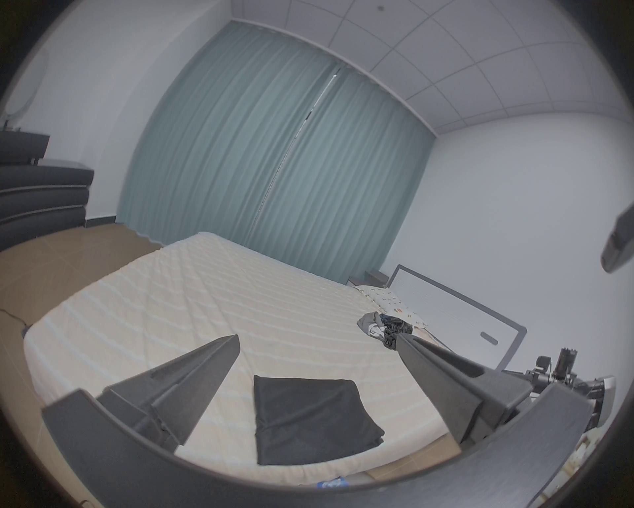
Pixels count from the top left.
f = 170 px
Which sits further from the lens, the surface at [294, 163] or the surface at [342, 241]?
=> The surface at [342, 241] is farther.
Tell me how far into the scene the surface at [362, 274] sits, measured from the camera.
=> Looks like 2.20 m.
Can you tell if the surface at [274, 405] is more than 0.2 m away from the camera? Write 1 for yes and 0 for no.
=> 1
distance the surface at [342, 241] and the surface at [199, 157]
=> Around 1.81 m.
